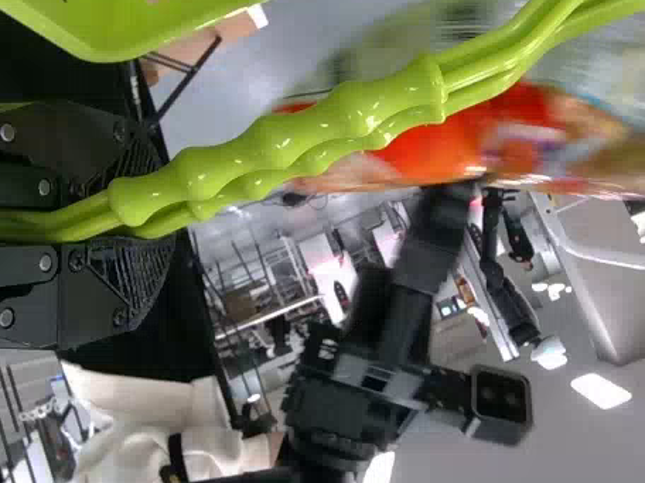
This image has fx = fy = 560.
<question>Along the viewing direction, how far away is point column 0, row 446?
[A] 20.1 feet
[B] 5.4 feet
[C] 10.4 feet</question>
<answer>A</answer>
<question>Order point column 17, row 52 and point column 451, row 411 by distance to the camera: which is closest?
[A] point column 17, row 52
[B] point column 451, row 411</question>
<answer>B</answer>
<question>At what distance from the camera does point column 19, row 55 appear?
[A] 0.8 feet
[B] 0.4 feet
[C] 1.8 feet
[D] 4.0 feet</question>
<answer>D</answer>
